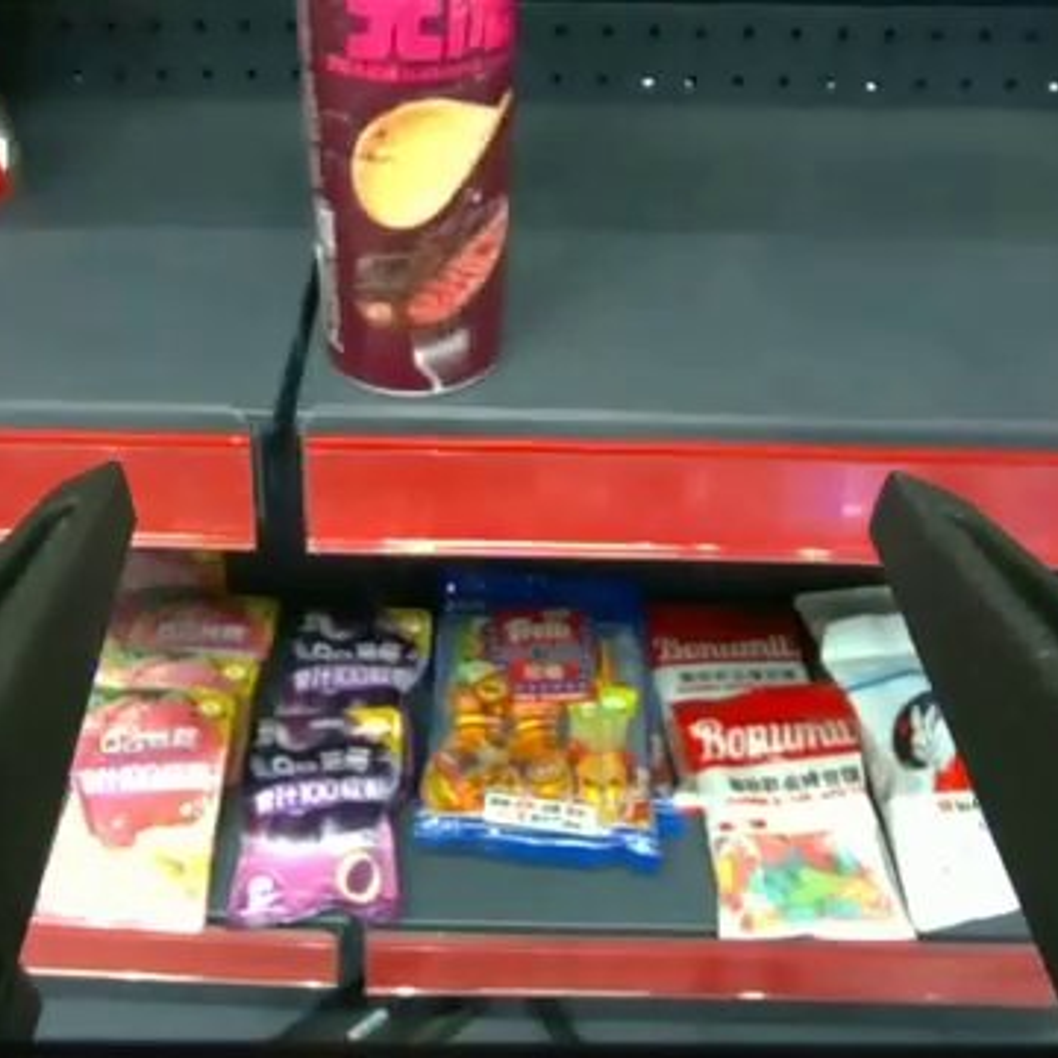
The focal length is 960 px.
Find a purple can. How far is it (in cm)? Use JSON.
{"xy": [409, 60], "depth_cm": 25.8}
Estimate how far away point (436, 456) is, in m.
0.32
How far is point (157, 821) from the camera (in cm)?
65.4
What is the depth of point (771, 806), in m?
0.65
